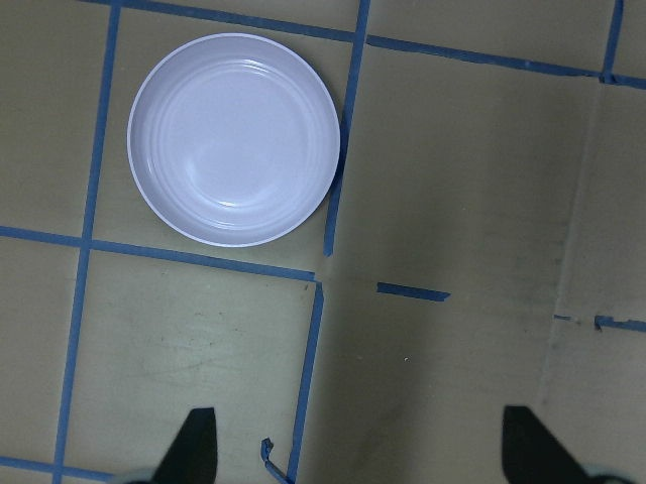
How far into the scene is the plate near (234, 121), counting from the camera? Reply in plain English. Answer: From the viewpoint of this photo, the plate near (234, 121) is 45.8 centimetres away.
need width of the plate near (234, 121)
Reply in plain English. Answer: Measured across, the plate near (234, 121) comes to 20.1 centimetres.
